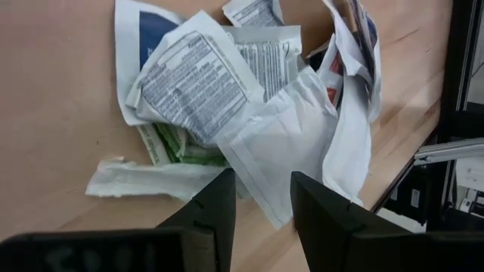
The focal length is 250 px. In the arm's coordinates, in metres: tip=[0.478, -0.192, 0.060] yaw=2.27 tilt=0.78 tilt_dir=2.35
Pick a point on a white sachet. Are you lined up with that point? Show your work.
White sachet: pixel (283, 143)
Going straight down, the gripper lands at: (262, 178)
Offset right in the picture ≈ 0.013 m
Offset up in the picture ≈ 0.014 m
Picture right, in the arm's axes = (cos(yaw), sin(yaw)) = (cos(2.27), sin(2.27)) = (-0.644, 0.765)
Picture up, in the arm's axes = (-sin(yaw), cos(yaw)) = (-0.765, -0.644)
Move = offset right × picture right + offset up × picture up = 0.013 × (-0.644, 0.765) + 0.014 × (-0.765, -0.644) = (-0.019, 0.001) m
New position = tip + move = (0.478, -0.192) + (-0.019, 0.001) = (0.459, -0.191) m
Length of the move = √((-0.019)² + 0.001²) = 0.019 m
Lined up (within 0.02 m)? 0.019 < 0.02, so yes
